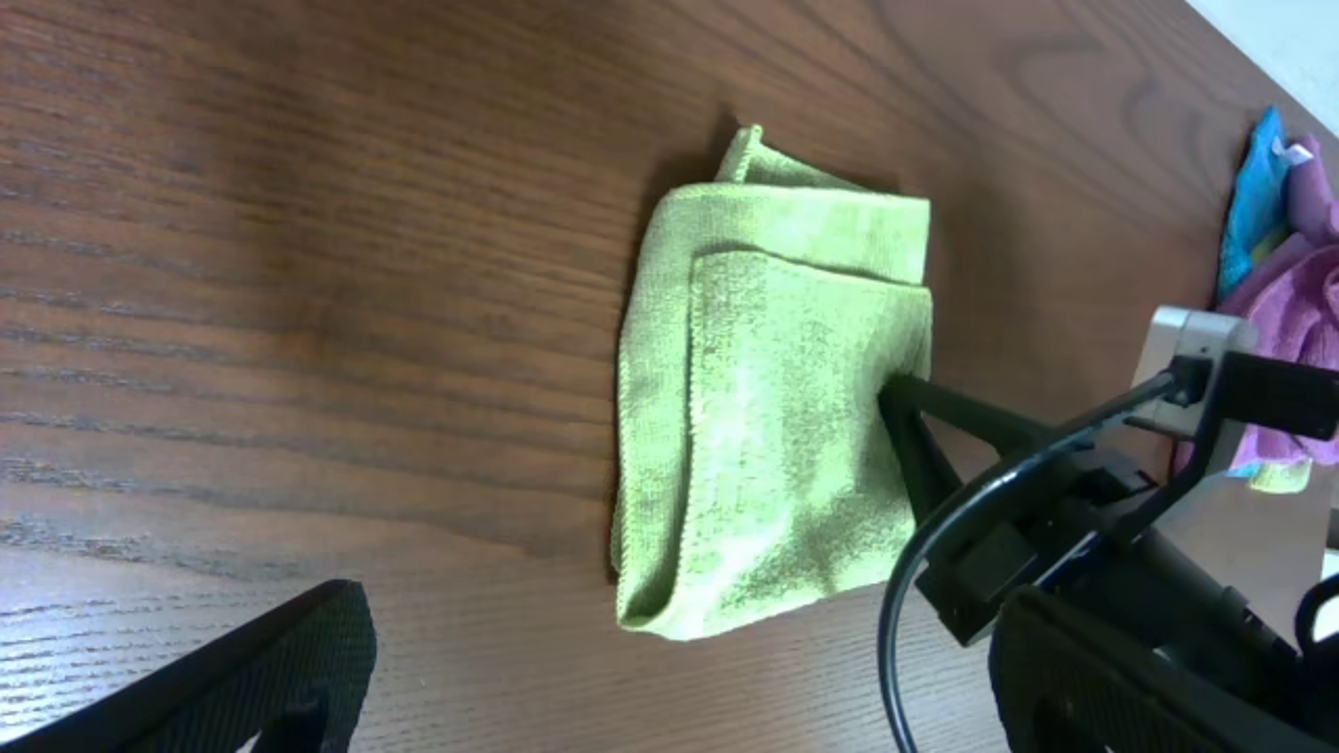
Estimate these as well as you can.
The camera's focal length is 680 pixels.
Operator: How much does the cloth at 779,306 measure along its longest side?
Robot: 7.3 inches
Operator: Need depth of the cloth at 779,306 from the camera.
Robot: 10.3 inches
